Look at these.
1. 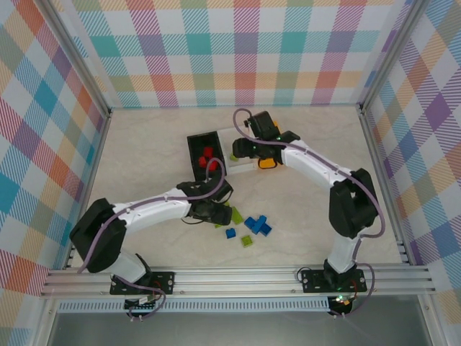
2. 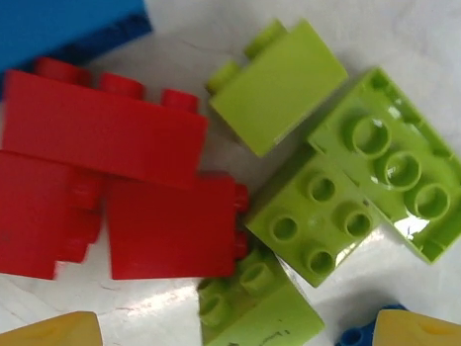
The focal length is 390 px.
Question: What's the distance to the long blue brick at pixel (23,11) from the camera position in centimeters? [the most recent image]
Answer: 8.9

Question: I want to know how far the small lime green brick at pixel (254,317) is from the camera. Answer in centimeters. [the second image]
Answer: 10.8

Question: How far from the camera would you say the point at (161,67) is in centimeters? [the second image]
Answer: 12.4

